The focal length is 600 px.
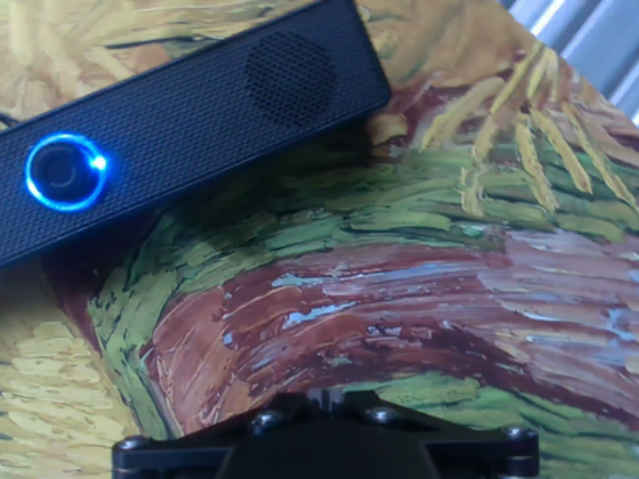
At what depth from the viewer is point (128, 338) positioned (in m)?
0.342

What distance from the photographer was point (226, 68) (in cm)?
28.9

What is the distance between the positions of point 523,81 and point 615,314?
0.147 meters

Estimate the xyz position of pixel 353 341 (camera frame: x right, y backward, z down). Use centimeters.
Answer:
(2.0, -34.5, 5.8)

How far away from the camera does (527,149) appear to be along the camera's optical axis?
0.350m

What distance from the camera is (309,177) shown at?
346mm

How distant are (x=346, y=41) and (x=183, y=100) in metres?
0.083

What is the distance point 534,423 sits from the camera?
1.140 feet

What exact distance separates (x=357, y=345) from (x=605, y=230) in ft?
0.527

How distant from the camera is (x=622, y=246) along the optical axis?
1.151 ft

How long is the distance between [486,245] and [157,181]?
18.7 cm

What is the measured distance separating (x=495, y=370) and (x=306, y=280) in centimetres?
12.2

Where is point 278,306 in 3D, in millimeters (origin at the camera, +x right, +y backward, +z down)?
(-23, -344, 38)

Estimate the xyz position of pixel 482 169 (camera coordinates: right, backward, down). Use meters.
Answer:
(0.095, -0.349, -0.041)

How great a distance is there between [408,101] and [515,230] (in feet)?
0.323

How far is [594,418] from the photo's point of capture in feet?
1.143

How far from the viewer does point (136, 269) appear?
0.343 meters

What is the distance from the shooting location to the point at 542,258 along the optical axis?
1.146 ft
